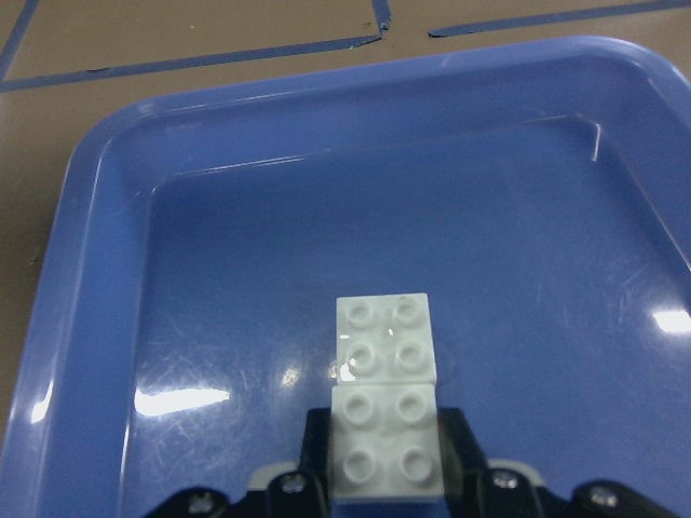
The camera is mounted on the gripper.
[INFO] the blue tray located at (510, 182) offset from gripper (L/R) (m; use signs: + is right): +0.06
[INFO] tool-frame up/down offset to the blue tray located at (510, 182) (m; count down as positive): -0.08
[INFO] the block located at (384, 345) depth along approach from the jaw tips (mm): 8
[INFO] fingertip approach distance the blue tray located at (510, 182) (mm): 77
